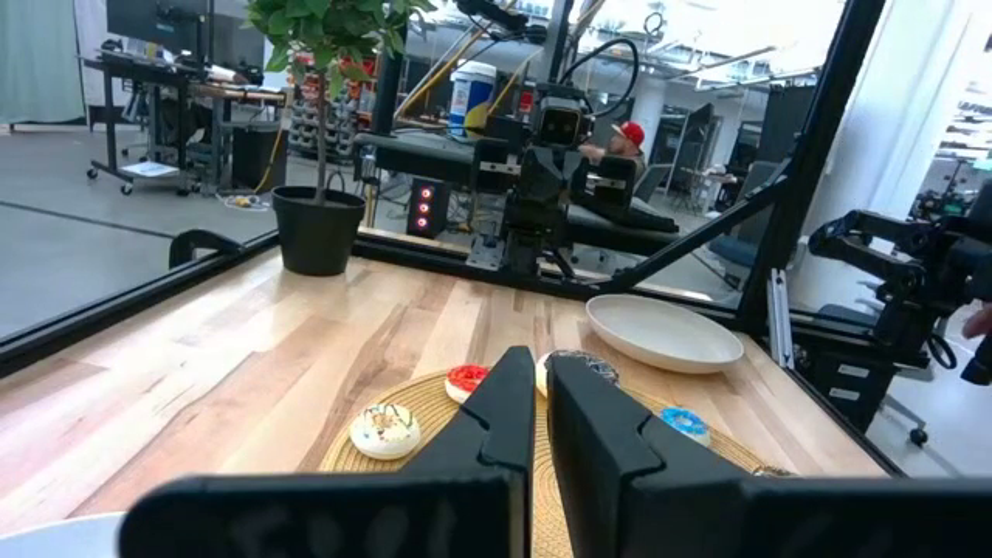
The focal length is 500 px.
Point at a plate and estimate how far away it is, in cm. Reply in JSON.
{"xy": [648, 327], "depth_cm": 67.2}
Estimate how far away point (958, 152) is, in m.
3.09
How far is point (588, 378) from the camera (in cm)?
8.9
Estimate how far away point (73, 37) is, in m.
3.98
